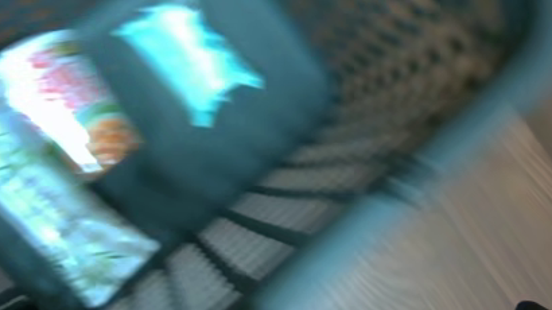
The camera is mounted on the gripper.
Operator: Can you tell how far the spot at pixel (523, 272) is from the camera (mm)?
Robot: 534 mm.
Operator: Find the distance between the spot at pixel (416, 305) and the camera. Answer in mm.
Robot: 495 mm.
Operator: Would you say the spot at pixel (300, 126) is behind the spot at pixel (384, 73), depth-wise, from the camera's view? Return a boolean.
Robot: True
